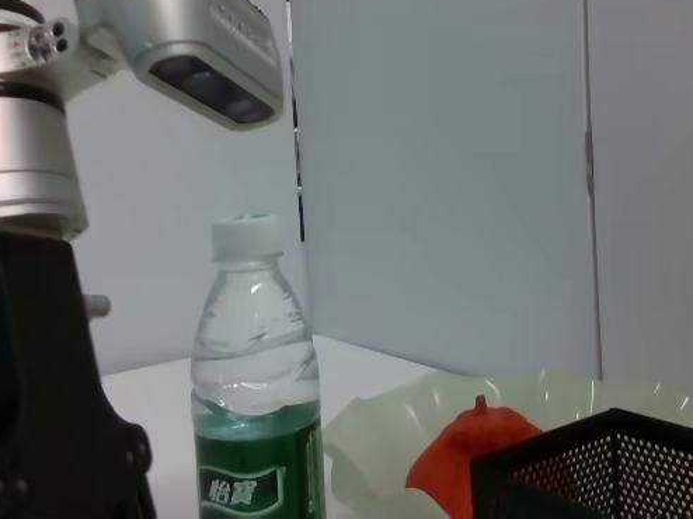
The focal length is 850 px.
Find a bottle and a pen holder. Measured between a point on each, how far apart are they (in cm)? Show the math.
Bottle: pixel (253, 368), depth ≈ 38.0 cm
Pen holder: pixel (617, 463), depth ≈ 30.4 cm
Gap across the image ≈ 14.3 cm
Depth gap = 38.0 − 30.4 = 7.6 cm
Total distance = √(gap across the image² + depth gap²) = √(14.3² + 7.6²) = 16.2 cm
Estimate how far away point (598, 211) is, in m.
0.623
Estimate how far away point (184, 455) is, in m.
0.595
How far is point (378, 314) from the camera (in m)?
0.848
